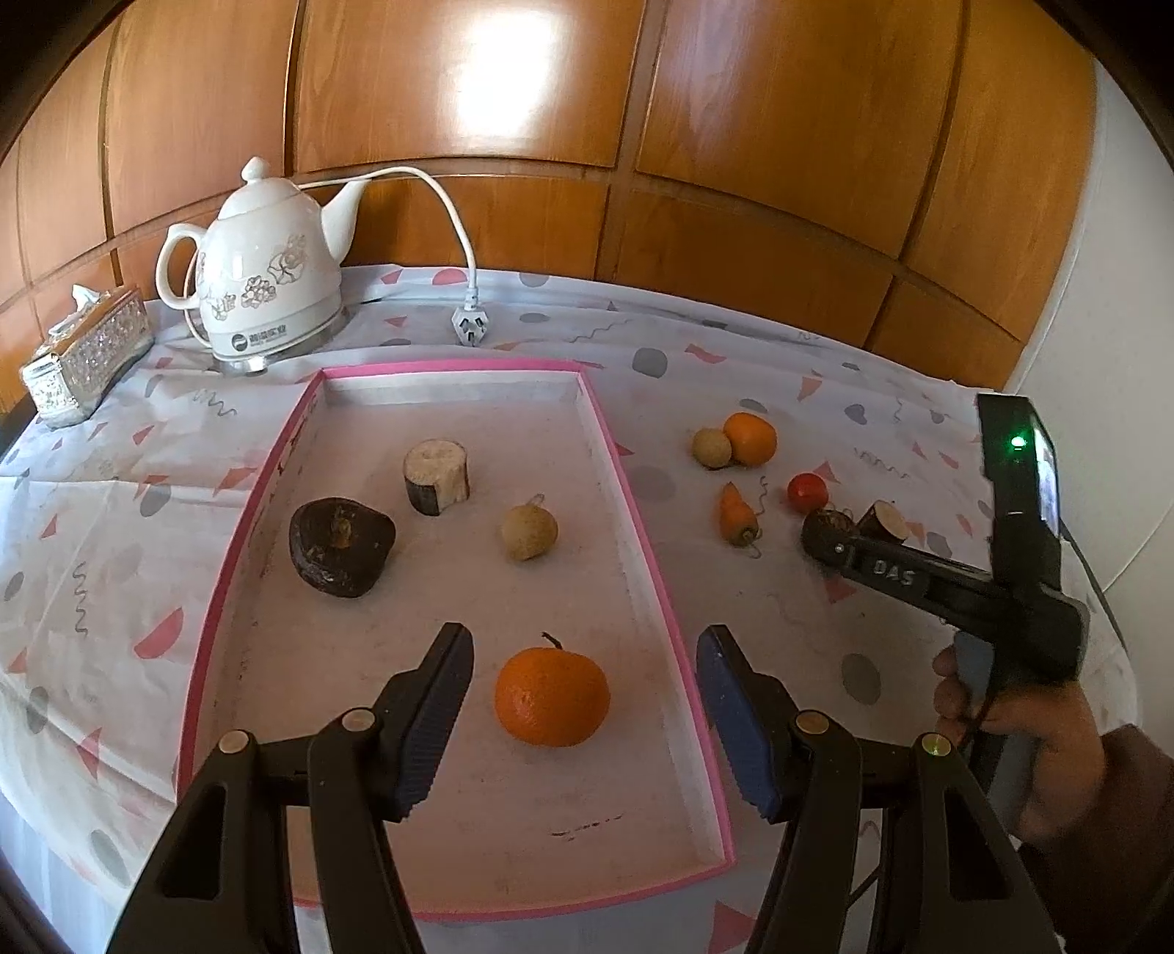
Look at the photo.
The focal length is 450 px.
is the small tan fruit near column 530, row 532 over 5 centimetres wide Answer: no
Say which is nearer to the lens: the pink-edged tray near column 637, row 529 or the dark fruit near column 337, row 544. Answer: Should be the dark fruit.
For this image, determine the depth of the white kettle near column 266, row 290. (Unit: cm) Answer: 27.2 centimetres, roughly.
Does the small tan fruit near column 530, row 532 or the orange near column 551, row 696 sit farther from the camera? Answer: I'd go with the small tan fruit.
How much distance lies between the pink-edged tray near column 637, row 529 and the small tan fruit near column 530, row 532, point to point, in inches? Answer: Somewhere around 1.9 inches.
